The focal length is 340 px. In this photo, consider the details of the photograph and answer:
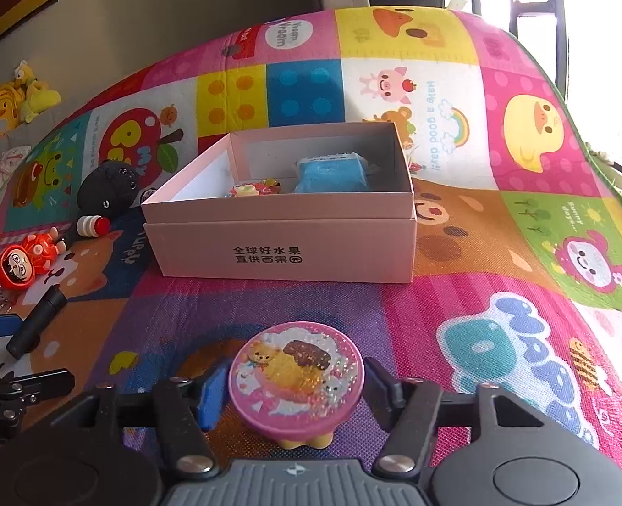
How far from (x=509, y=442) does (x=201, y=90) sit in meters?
0.494

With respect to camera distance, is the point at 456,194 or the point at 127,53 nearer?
the point at 456,194

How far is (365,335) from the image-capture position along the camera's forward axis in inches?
7.86

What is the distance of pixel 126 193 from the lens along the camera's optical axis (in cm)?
37.9

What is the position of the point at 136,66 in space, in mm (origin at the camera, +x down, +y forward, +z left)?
(-747, 1070, 664)

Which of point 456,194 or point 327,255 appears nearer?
point 327,255

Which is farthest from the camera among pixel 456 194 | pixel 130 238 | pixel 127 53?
pixel 127 53

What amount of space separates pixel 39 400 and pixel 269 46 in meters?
0.484

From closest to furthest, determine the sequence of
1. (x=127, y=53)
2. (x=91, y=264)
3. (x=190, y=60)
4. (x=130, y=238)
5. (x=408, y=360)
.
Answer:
(x=408, y=360)
(x=91, y=264)
(x=130, y=238)
(x=190, y=60)
(x=127, y=53)

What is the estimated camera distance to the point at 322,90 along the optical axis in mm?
415

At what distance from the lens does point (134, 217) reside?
0.389 metres

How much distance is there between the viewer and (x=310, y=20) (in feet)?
1.433

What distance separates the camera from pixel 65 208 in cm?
42.9

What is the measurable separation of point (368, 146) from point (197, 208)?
0.218 meters

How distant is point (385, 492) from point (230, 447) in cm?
12.4

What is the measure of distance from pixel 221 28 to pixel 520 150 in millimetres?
1113

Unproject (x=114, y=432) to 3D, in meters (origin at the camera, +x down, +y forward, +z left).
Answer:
(0.041, 0.061, 0.045)

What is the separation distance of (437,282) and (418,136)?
26.2 centimetres

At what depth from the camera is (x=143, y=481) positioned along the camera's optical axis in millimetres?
44

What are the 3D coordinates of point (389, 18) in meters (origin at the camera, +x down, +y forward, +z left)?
(-0.357, 0.420, -0.122)

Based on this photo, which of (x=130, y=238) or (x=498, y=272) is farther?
(x=130, y=238)

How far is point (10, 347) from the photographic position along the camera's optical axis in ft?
0.627

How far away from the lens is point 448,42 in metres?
0.398
